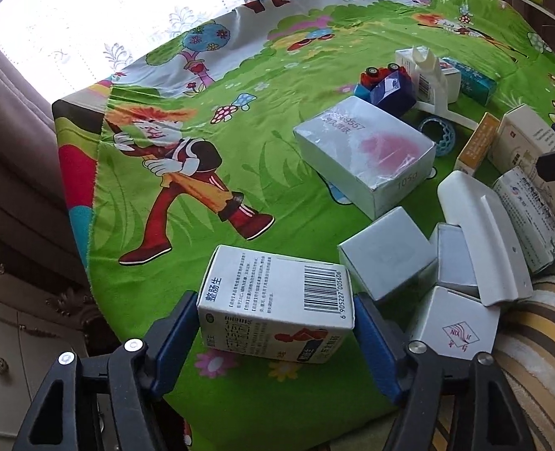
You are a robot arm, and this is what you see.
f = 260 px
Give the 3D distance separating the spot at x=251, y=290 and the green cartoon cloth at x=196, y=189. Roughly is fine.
0.15 meters

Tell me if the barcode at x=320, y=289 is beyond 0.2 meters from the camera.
no

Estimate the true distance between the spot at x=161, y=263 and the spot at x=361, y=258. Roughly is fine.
0.12 meters

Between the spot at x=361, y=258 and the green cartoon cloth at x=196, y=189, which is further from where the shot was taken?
the green cartoon cloth at x=196, y=189

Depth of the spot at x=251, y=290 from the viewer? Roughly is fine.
0.11 meters

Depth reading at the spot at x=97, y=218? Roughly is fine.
0.15 meters

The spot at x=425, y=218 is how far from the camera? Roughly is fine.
0.16 meters

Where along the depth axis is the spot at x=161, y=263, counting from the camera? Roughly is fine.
0.16 meters

